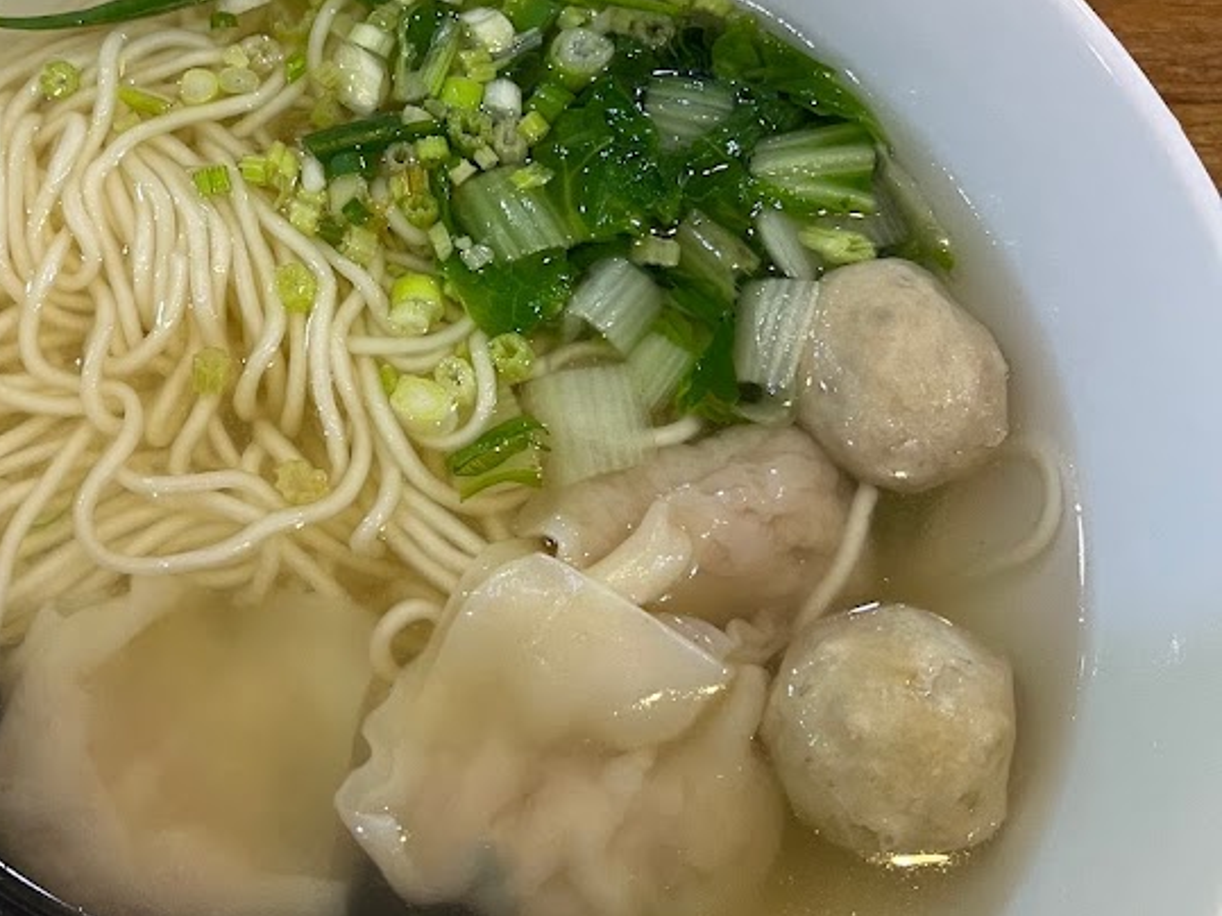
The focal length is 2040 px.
Prompt: What's the z-distance of the wonton dumpling at x=567, y=765 from the camera?
Response: About 9.1 inches.

